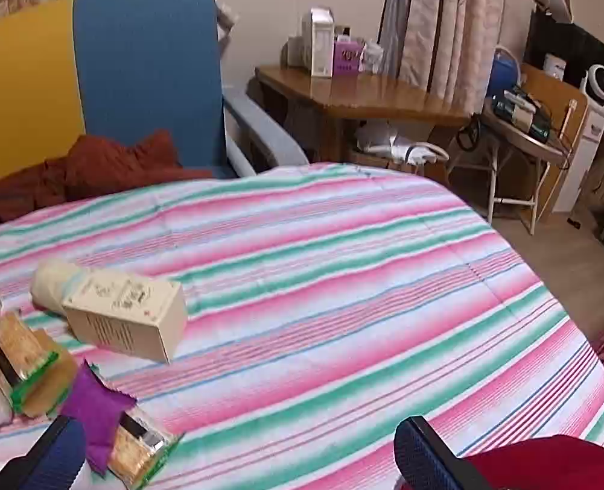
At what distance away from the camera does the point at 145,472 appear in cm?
19.5

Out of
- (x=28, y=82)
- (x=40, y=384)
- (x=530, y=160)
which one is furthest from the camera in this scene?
(x=530, y=160)

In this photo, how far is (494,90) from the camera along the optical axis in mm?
1412

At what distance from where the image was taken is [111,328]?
27.2cm

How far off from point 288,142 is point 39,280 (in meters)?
0.534

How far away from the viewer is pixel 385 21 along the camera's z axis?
4.212 ft

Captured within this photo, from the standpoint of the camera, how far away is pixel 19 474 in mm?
54

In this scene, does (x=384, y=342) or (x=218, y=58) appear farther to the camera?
(x=218, y=58)

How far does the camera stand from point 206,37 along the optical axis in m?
0.876

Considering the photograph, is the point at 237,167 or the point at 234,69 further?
the point at 234,69

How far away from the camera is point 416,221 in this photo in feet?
1.693

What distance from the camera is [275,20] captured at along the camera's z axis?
3.810 feet

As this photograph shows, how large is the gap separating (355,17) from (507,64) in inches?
30.50

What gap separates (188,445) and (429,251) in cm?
36.4

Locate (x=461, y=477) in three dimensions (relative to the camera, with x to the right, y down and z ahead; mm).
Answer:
(41, 53, 71)

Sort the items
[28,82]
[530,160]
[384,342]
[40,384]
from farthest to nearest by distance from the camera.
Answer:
[530,160], [28,82], [384,342], [40,384]

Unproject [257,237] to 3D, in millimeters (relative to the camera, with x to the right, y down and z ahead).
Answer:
(-52, -9, 440)

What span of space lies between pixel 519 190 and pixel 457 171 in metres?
0.354

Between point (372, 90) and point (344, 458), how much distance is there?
1.065 metres

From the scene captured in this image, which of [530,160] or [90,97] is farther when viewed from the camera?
[530,160]

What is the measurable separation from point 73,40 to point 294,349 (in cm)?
93.9

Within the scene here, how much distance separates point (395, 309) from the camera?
14.66 inches

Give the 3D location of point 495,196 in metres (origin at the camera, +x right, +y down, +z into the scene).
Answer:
(1.001, -0.282, 1.729)
